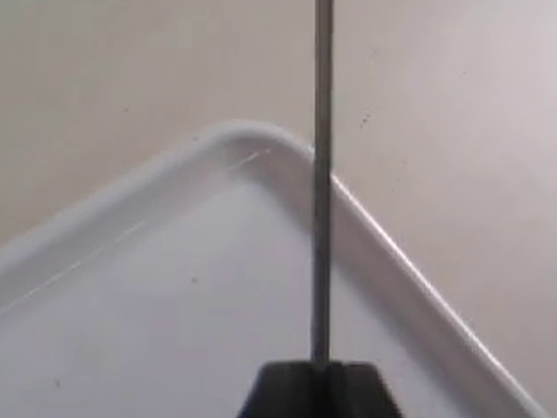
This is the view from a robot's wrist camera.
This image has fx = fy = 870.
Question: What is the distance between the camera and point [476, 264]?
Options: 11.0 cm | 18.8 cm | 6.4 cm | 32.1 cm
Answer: 32.1 cm

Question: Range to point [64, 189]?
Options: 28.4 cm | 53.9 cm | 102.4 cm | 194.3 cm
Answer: 28.4 cm

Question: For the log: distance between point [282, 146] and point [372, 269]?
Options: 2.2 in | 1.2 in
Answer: 2.2 in

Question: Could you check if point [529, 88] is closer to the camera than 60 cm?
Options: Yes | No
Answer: Yes

